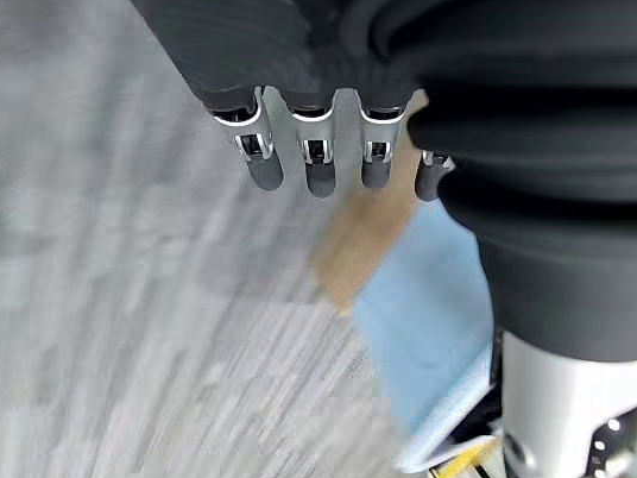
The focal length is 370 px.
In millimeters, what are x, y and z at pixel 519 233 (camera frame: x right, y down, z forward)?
(36, -1, 65)

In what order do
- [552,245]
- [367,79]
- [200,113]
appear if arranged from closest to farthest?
1. [552,245]
2. [367,79]
3. [200,113]

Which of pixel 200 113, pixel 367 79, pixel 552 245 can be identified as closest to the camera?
pixel 552 245

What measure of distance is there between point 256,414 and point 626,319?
1085 millimetres

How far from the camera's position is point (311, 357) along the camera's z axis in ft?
3.225

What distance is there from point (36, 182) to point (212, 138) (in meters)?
0.229

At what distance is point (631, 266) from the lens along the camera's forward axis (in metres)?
0.064

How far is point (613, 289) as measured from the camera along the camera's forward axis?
6.9cm

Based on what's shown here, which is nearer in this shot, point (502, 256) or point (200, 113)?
point (502, 256)

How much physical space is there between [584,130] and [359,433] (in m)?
1.574

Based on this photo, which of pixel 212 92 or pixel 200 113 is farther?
pixel 200 113

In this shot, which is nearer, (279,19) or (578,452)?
(279,19)

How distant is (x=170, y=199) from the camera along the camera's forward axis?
59.4cm

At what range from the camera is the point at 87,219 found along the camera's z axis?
0.567 metres

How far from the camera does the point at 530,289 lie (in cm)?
7.8

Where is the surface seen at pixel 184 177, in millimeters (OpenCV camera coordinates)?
(-199, -90, 582)

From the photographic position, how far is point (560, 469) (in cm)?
9.8

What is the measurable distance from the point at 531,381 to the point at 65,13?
53.7cm

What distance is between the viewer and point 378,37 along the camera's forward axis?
0.215 ft

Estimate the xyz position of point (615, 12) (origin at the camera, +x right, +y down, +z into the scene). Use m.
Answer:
(0.033, -0.025, 0.042)

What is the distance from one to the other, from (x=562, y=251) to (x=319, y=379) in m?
1.072

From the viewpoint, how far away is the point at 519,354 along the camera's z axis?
9.3 cm

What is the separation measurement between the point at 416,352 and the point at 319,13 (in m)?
0.459
